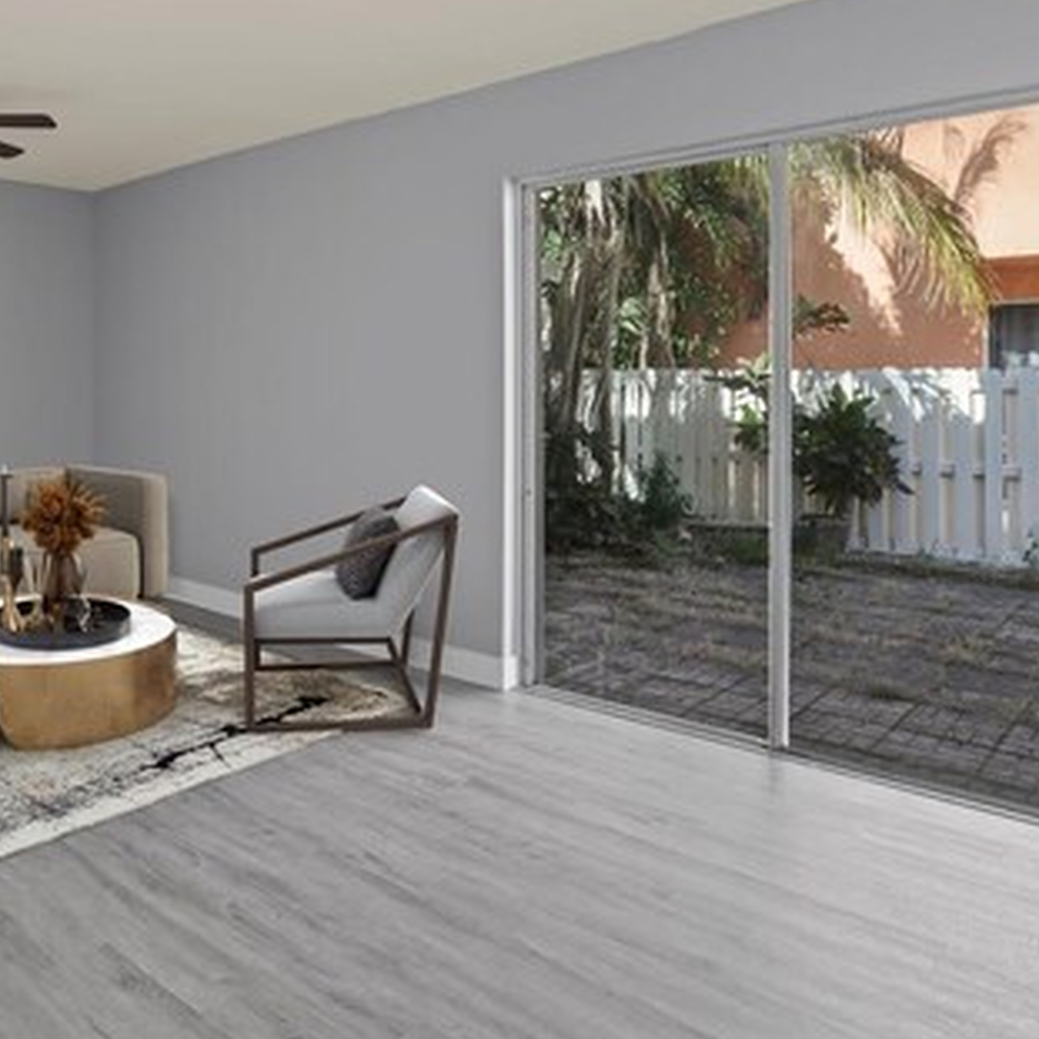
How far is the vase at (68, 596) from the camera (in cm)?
400.0
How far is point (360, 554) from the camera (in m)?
4.148
